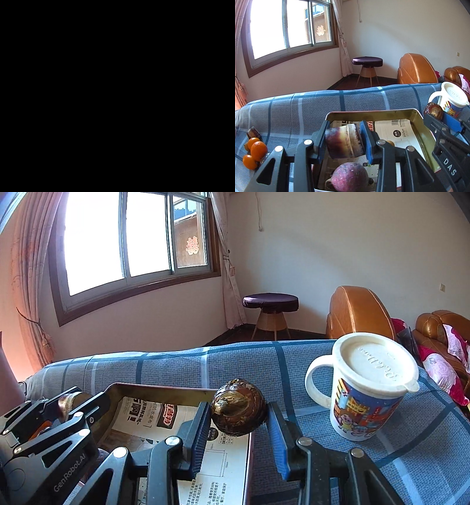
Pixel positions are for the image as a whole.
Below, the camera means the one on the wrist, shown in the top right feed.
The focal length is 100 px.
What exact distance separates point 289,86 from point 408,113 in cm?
130.7

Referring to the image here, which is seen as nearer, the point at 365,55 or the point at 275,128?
the point at 275,128

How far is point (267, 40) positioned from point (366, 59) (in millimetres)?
1707

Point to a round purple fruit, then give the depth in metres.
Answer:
[350, 176], 0.088 metres

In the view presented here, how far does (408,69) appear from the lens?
1.187 meters

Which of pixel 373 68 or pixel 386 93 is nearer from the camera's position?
pixel 386 93

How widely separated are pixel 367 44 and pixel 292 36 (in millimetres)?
1621

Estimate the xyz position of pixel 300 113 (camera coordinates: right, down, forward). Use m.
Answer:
(-0.123, 0.041, 0.215)

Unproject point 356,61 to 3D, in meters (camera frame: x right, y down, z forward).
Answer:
(0.076, -0.628, 1.796)

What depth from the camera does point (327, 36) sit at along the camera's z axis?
176.1 cm

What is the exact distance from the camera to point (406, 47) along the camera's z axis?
1.807 metres

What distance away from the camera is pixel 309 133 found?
0.202m

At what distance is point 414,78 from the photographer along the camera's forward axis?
0.942m

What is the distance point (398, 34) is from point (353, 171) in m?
2.393

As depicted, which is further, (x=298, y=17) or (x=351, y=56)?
(x=351, y=56)

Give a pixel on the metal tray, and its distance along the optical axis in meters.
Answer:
(373, 113), 0.199 meters

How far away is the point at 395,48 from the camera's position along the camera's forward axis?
1913mm

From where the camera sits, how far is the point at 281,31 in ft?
2.778

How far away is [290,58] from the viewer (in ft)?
3.389
